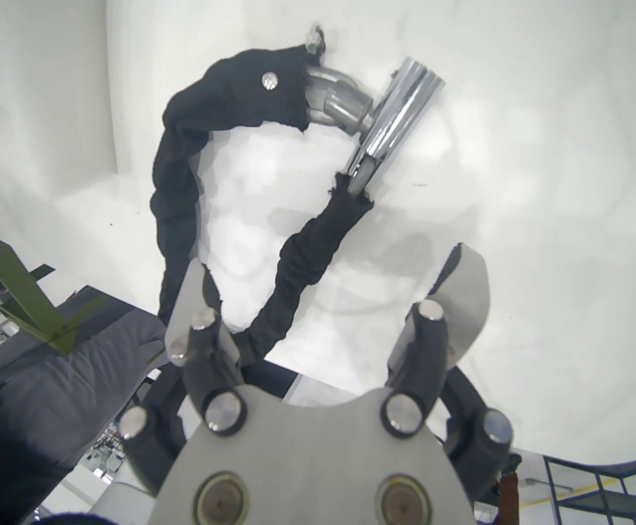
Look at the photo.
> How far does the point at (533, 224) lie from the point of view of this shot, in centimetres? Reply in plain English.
The z-distance from the camera to the point at (533, 224) is 11 cm.
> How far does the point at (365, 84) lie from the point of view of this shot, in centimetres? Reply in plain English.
The z-distance from the camera to the point at (365, 84) is 10 cm.
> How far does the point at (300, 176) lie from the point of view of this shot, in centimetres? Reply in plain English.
The z-distance from the camera to the point at (300, 176) is 13 cm.
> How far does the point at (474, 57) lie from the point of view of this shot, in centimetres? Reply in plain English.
The z-distance from the camera to the point at (474, 57) is 9 cm.
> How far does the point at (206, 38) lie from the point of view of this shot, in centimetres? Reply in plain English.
The z-distance from the camera to the point at (206, 38) is 11 cm.
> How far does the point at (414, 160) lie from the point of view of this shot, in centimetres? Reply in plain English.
The z-distance from the camera to the point at (414, 160) is 11 cm.
